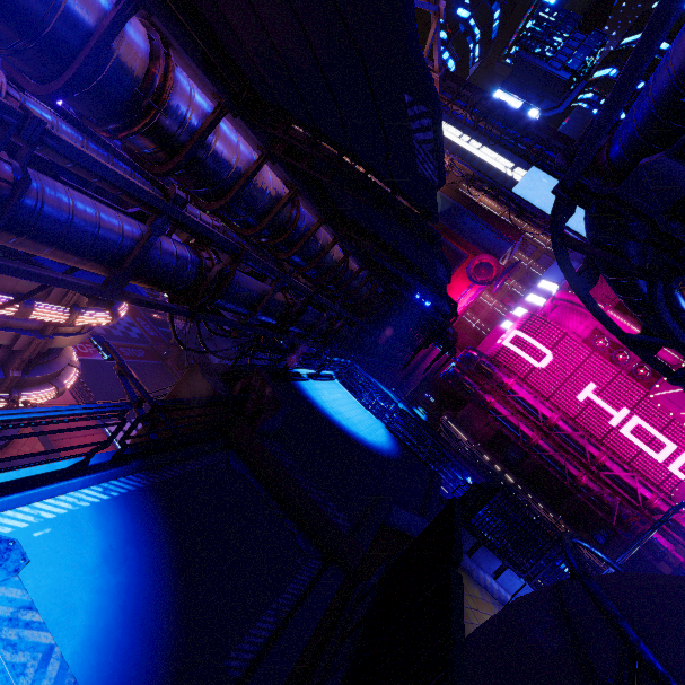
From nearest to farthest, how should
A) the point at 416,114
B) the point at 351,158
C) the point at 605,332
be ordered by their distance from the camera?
the point at 416,114 < the point at 351,158 < the point at 605,332

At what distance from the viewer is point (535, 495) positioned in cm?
3548

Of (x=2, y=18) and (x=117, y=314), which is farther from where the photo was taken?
(x=117, y=314)

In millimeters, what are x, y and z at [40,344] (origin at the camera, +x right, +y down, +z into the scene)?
(-12445, 94, 15074)

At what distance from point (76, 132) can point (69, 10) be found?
84.1 inches

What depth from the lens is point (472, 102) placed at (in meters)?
47.7

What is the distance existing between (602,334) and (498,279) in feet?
46.6

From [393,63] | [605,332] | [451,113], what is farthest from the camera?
[451,113]

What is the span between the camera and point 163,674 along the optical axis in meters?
4.00

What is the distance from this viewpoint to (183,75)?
21.0 feet

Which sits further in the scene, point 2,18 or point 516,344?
point 516,344

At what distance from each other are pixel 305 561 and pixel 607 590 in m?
4.91

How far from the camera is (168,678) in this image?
400cm

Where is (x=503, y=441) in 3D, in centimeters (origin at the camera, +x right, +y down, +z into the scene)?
(1707, 1048, 3779)

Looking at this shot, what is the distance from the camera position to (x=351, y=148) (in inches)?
226

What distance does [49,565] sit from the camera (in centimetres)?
411

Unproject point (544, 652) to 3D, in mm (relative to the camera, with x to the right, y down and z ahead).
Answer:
(2076, 3182, 3657)

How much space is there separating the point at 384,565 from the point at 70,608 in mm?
4774

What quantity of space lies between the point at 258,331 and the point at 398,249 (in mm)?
5864

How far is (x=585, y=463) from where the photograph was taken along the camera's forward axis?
107 ft

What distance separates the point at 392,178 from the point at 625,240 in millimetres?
5846

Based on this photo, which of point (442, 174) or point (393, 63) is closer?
point (393, 63)

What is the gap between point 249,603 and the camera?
17.8 feet
